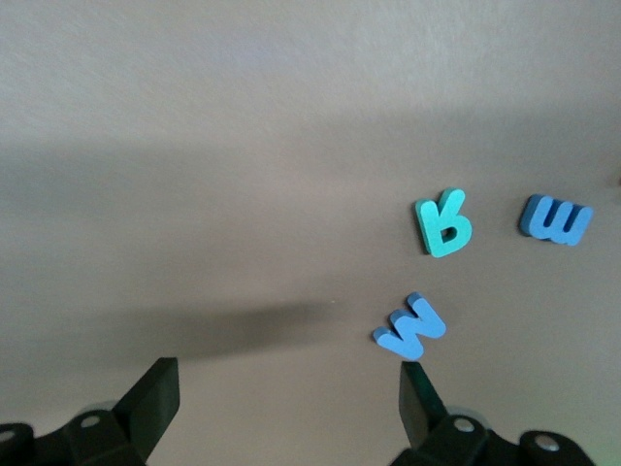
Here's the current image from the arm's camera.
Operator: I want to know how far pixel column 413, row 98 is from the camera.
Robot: 18.4 centimeters
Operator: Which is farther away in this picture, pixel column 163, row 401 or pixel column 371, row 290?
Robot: pixel column 371, row 290
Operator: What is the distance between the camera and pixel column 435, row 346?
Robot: 23.7 centimeters
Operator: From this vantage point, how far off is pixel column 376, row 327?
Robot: 22.6 centimeters
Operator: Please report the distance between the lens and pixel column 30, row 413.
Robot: 21.2 centimeters
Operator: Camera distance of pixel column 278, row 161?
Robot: 18.5 centimeters
